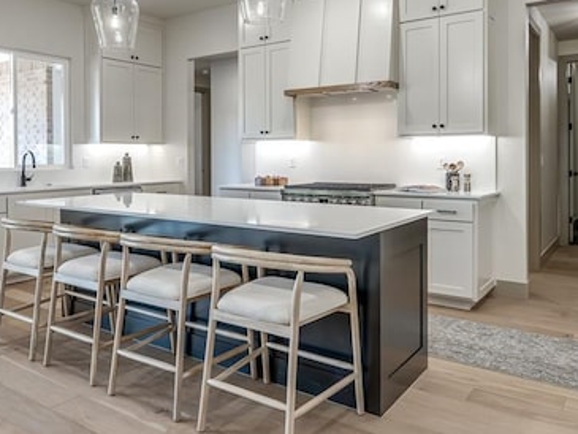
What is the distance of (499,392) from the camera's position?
2654mm

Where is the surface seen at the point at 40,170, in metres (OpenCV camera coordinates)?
(-2.63, -0.51, 5.45)

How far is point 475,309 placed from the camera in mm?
3971

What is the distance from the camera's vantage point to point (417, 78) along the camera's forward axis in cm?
424

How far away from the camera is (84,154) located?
5827 mm

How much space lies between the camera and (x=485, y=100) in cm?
394

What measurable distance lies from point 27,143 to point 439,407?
4.79 m

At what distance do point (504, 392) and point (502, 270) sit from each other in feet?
6.06

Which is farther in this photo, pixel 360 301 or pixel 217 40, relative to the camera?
pixel 217 40

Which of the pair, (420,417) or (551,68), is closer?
(420,417)

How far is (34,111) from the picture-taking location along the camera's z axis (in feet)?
17.8

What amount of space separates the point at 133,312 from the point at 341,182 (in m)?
2.38

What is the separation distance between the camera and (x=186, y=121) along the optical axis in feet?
20.7

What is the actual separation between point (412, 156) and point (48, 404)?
11.2 ft

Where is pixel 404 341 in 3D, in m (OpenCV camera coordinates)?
(0.58, 0.61, 2.64)

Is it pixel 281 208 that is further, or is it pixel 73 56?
pixel 73 56

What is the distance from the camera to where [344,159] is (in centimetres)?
505

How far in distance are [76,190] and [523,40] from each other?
442 centimetres

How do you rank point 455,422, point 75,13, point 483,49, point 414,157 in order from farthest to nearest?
point 75,13 > point 414,157 > point 483,49 > point 455,422

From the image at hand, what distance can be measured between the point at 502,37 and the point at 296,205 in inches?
95.5

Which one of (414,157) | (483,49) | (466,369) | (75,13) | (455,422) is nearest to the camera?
(455,422)

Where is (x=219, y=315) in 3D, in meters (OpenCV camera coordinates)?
(-0.29, 0.41, 2.23)

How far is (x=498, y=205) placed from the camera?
168 inches
